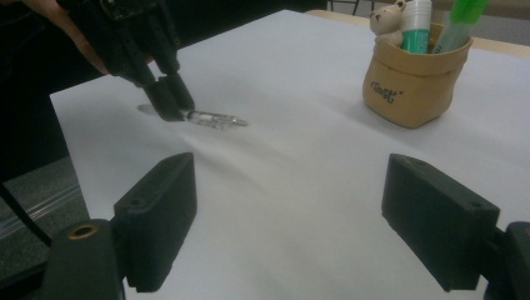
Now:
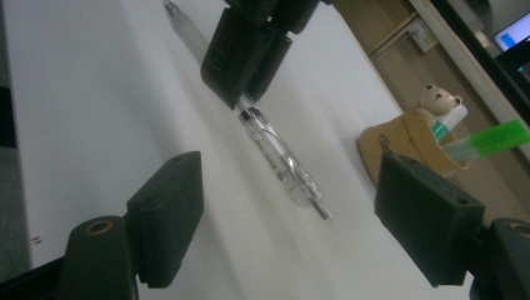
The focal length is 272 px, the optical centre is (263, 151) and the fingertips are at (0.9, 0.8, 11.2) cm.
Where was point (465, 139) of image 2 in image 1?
[448, 19]
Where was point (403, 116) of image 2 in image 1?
[373, 55]
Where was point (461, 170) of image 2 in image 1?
[469, 46]
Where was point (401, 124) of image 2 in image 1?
[376, 62]
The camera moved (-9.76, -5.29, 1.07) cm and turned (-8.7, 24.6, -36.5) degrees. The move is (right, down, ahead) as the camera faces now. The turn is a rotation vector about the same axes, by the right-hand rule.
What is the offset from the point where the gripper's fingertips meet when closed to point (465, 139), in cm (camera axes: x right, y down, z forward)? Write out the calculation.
Same point in image 1: (448, 19)
Lens distortion: small
Without the rotation = (448, 19) rotated by (8.7, -24.6, 36.5) degrees = (364, 86)
Disparity in x = 364 - 465 = -101 px
Pixels from centre = 364 - 263 = 101 px
Depth = (focal length * move right - pixels from centre * move ahead) / disparity = (272 * (-9.76) - 101 * 1.07) / (-101) = (-2654.72 - 108.07) / (-101) = -2762.79 / (-101) = 27.4 cm
Right of the camera ~ 20.6 cm
Down from the camera ~ -1.2 cm
From the fingertips = (right, down, depth) - fingertips = (20.6, -1.2, 27.4) - (0.9, 0.8, 11.2) = (19.7, -2.0, 16.2) cm
Is that point where the fingertips would close? no
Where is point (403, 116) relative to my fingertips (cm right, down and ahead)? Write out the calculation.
Same point in image 1: (373, 55)
Lens distortion: small
Without the rotation = (373, 55) rotated by (8.7, -24.6, 36.5) degrees = (304, 68)
Disparity in x = 304 - 403 = -99 px
Pixels from centre = 304 - 263 = 41 px
Depth = (focal length * move right - pixels from centre * move ahead) / disparity = (272 * (-9.76) - 41 * 1.07) / (-99) = (-2654.72 - 43.87) / (-99) = -2698.59 / (-99) = 27.3 cm
Right of the camera = (x - centre x) * depth / focal length = (403 - 263) * 27.3 / 272 = 14.1 cm
Down from the camera = (y - centre y) * depth / focal length = (116 - 151) * 27.3 / 272 = -3.5 cm
From the fingertips = (right, down, depth) - fingertips = (14.1, -3.5, 27.3) - (0.9, 0.8, 11.2) = (13.2, -4.3, 16.1) cm
Is that point where the fingertips would close? no
